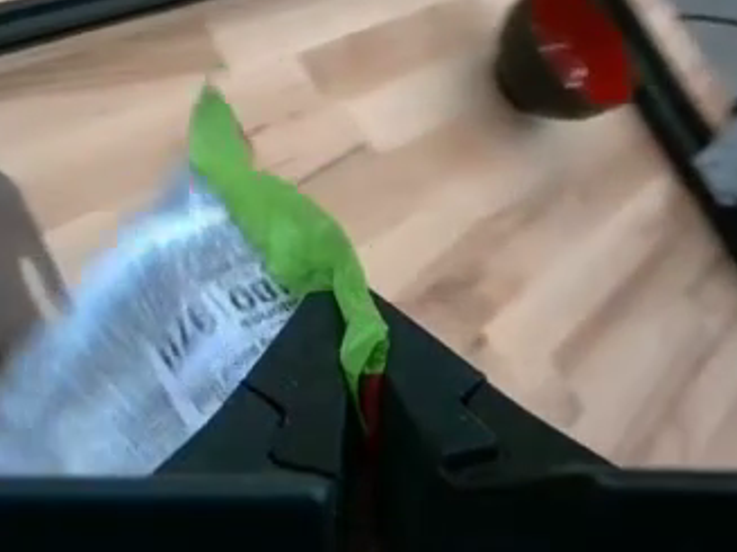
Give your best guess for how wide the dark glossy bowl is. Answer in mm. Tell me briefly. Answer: The dark glossy bowl: about 106 mm.
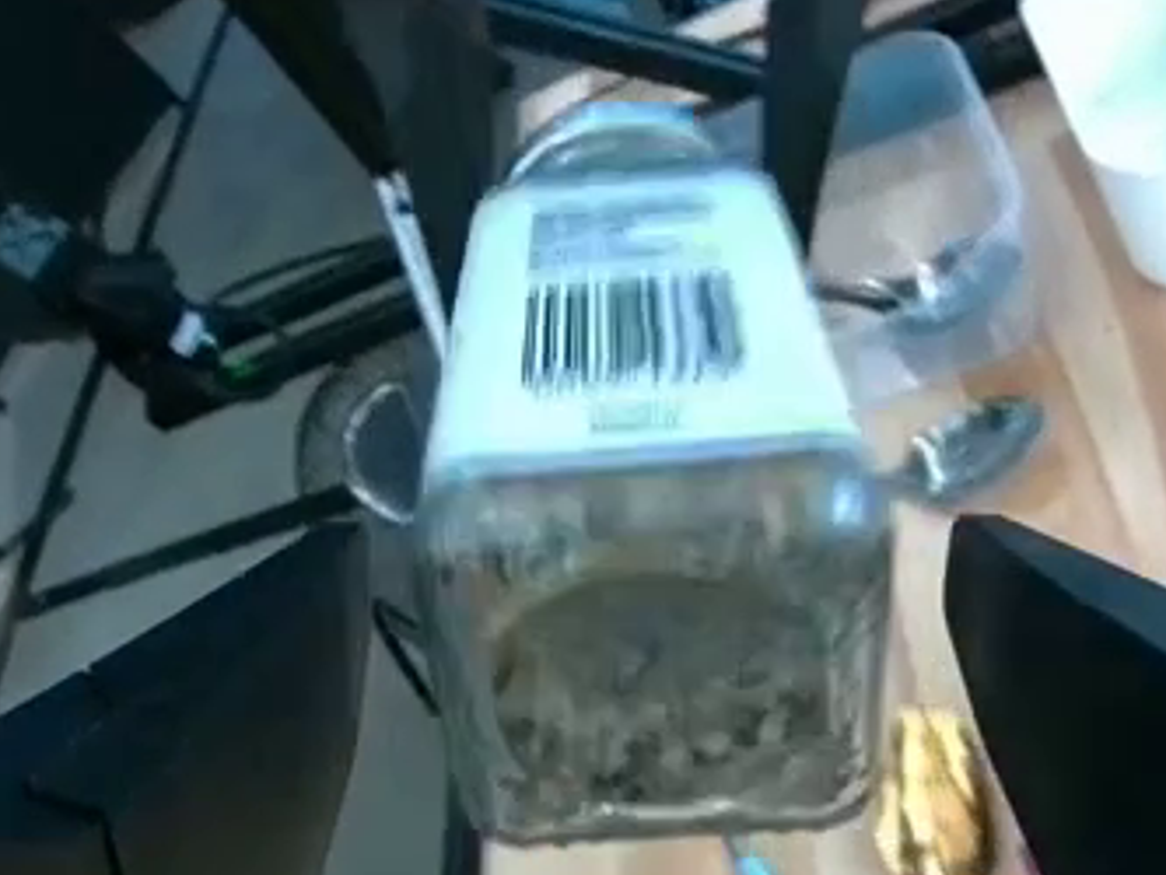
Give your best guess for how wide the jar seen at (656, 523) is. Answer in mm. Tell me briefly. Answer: The jar seen at (656, 523): about 40 mm.
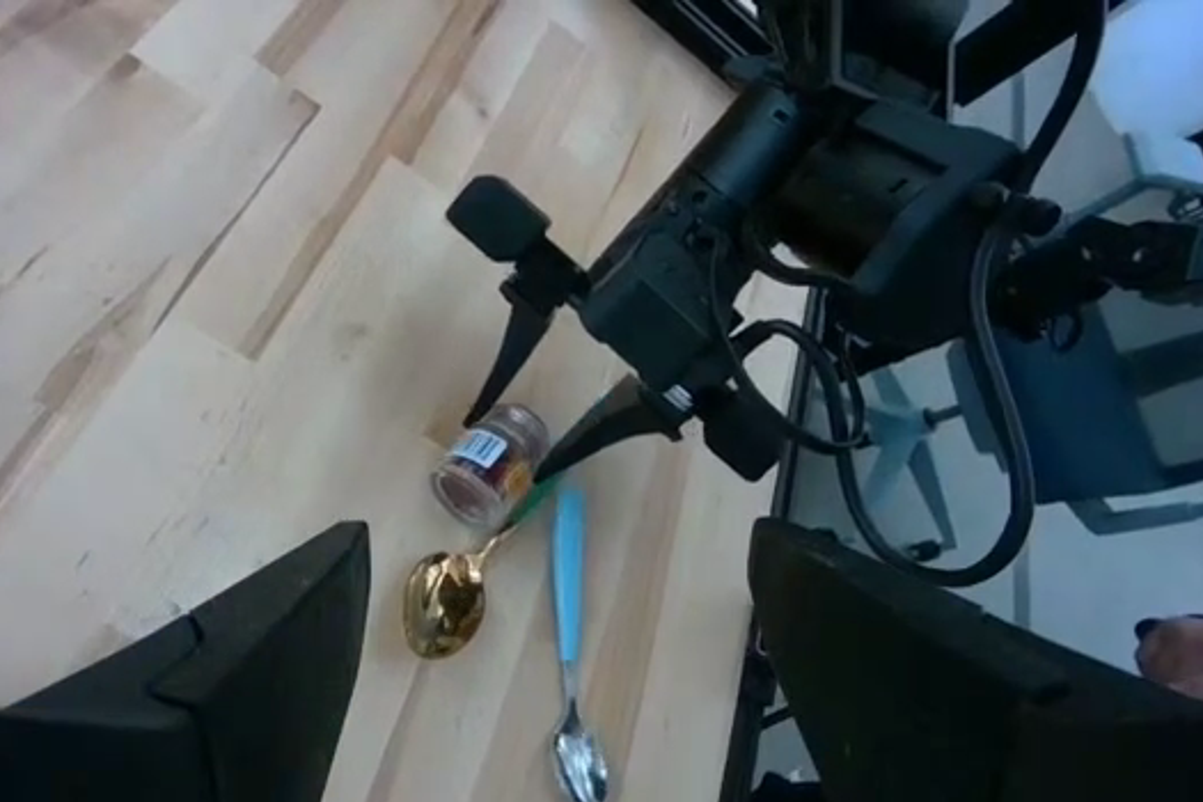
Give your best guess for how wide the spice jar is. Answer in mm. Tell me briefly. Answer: The spice jar: about 41 mm.
